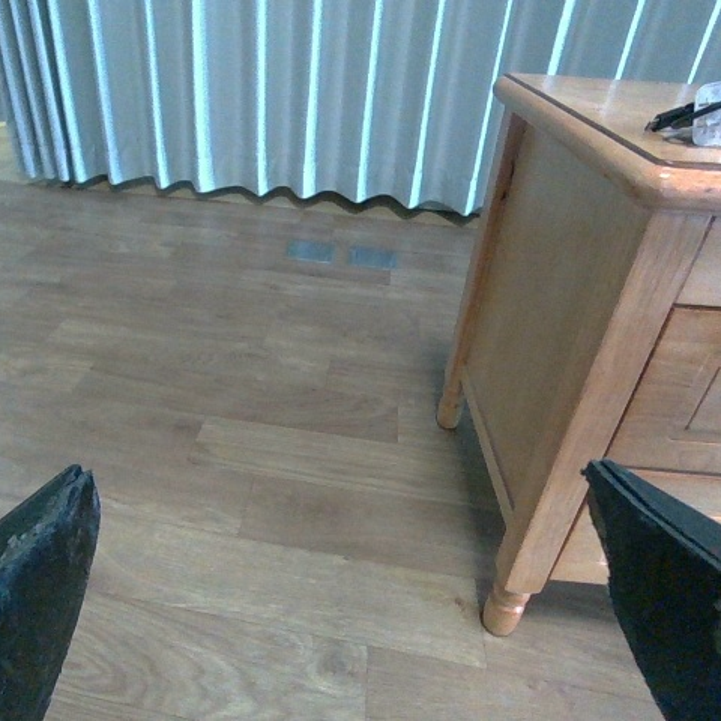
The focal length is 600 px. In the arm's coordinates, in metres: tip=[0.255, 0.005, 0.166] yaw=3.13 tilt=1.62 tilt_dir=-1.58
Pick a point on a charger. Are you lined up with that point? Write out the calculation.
Charger: pixel (718, 116)
Where the gripper would land if lowered straight down: below the image
Error right in the image ≈ 0.284 m
Error up in the image ≈ 0.345 m
Image right, in the arm's axes = (cos(yaw), sin(yaw)) = (cos(3.13), sin(3.13)) = (-1.000, 0.012)
Image up, in the arm's axes = (-sin(yaw), cos(yaw)) = (-0.012, -1.000)
Move = error right × image right + error up × image up = 0.284 × (-1.000, 0.012) + 0.345 × (-0.012, -1.000) = (-0.288, -0.342) m
Target = tip + move = (0.255, 0.005) + (-0.288, -0.342) = (-0.033, -0.337) m
Distance to move = √((-0.288)² + (-0.342)²) = 0.447 m
Lined up (within 0.02 m)? 0.447 ≥ 0.02, so no
